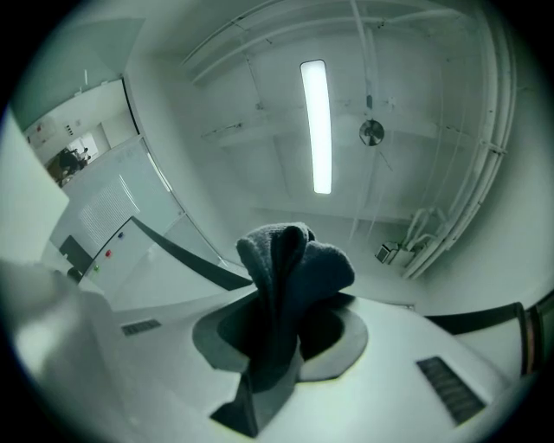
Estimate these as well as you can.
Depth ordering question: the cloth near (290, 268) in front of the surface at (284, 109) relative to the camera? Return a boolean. True
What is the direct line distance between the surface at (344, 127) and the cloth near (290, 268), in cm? 198.1 cm
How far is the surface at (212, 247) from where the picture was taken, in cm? 235.3 cm
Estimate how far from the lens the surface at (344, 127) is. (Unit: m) 1.382 m
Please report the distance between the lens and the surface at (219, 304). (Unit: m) 0.066 m
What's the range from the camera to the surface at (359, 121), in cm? 124.7 cm
